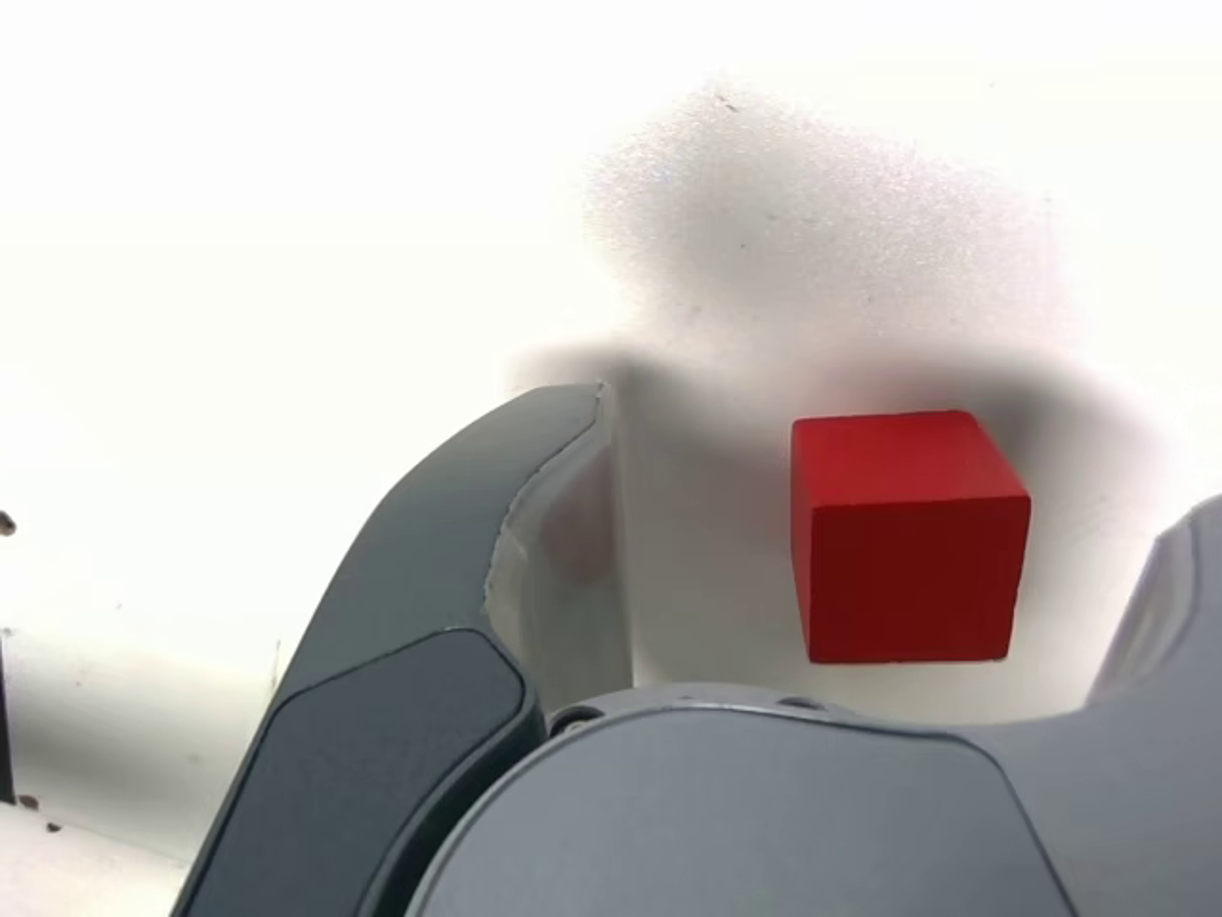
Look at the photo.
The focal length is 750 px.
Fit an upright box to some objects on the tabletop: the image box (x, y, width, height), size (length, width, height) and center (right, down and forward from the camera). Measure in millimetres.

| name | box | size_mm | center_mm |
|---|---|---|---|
| red cube | [790, 411, 241, 252] | [41, 39, 41] | [60, 14, 162] |

